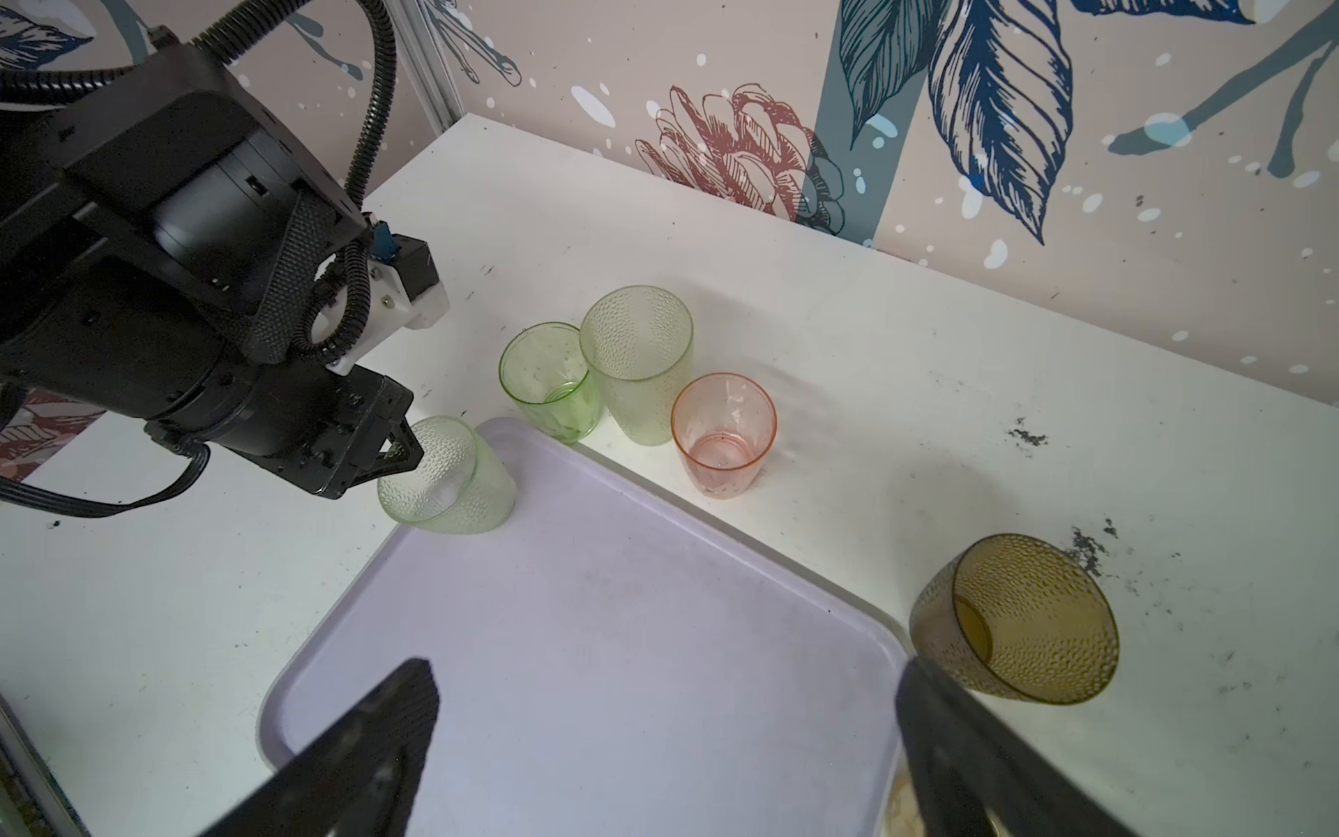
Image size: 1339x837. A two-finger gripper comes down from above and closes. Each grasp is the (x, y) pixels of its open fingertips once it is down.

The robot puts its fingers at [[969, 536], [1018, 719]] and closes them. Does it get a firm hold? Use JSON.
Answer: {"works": true}

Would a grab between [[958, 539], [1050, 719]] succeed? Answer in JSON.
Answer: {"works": true}

